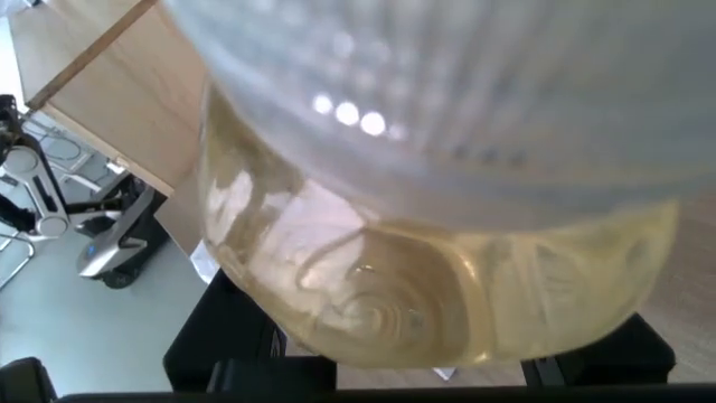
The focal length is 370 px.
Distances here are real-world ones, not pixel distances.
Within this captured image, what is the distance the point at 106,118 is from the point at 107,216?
1408 mm

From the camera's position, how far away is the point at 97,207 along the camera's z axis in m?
1.79

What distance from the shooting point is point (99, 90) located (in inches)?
24.44

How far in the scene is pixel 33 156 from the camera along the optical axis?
1.46 meters

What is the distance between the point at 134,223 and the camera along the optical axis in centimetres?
172.6

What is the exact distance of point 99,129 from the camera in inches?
25.54

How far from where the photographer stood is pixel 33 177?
1511mm

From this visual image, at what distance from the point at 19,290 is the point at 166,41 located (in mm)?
2504

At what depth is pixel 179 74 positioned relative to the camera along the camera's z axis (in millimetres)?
680

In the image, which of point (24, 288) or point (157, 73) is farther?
point (24, 288)

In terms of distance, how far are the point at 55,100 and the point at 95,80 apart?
2.65 inches

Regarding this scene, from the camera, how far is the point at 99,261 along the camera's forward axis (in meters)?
1.66

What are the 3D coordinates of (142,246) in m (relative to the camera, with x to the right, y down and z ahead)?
(-1.034, 0.223, 1.761)

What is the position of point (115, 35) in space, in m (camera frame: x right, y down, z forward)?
(-0.397, -0.274, 0.598)

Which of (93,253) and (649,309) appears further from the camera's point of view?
(93,253)

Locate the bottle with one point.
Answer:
(449, 202)

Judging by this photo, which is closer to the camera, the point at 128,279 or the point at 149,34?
the point at 149,34

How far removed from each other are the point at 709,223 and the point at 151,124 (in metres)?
0.81
